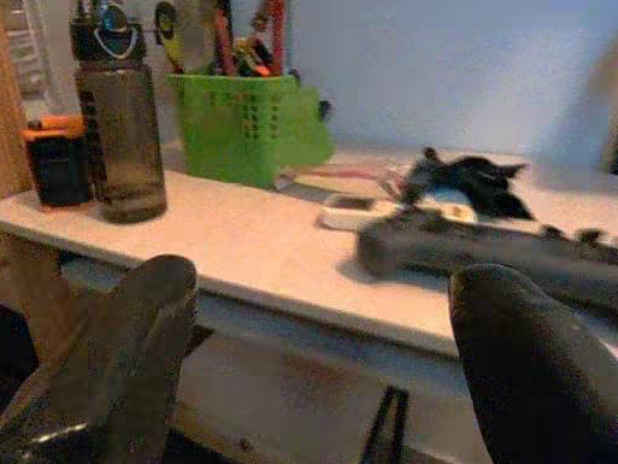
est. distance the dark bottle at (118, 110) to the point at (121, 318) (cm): 43.8
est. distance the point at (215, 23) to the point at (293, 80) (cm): 11.6
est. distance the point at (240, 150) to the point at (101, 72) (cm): 19.0
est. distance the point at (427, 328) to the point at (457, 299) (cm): 23.2
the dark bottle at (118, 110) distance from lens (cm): 46.1
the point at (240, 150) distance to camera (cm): 59.4
